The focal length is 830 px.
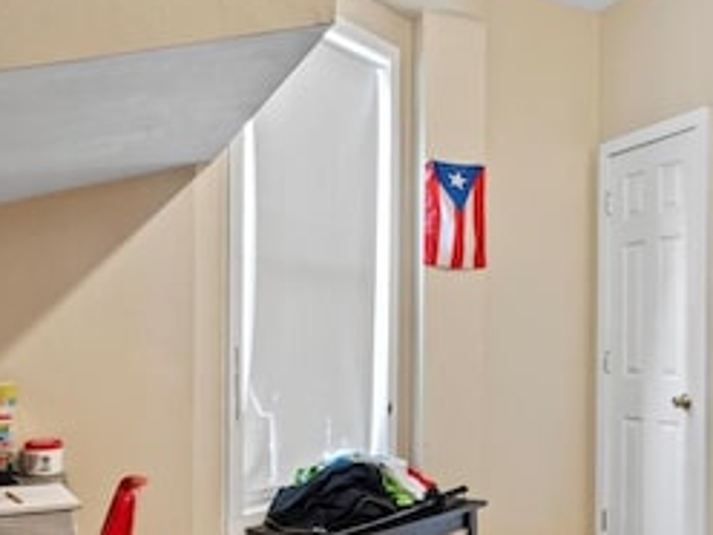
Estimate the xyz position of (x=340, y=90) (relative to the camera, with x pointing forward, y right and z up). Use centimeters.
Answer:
(345, -3, 68)

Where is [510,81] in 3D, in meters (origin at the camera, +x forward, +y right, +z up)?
(3.90, 0.73, 0.84)

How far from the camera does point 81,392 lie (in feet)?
8.76

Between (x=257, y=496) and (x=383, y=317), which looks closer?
(x=257, y=496)

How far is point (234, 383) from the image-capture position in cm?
289

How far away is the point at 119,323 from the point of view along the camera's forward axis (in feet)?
8.95

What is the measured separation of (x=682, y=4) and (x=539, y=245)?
47.4 inches

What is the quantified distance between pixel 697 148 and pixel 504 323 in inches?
44.7

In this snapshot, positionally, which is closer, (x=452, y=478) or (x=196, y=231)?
(x=196, y=231)

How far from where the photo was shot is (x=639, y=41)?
12.5 ft

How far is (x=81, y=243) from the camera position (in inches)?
107

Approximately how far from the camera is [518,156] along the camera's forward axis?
389cm

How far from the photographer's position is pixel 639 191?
12.2 feet

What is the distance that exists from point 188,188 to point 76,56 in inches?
50.5

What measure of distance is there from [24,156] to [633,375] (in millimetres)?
2644

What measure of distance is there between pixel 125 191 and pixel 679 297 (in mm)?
2211

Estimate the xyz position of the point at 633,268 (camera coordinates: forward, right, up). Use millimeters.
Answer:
(3714, 1290, -7)

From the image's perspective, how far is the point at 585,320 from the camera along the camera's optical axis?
13.0ft

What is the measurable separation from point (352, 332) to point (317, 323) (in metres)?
0.20

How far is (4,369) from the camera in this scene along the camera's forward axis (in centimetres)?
260
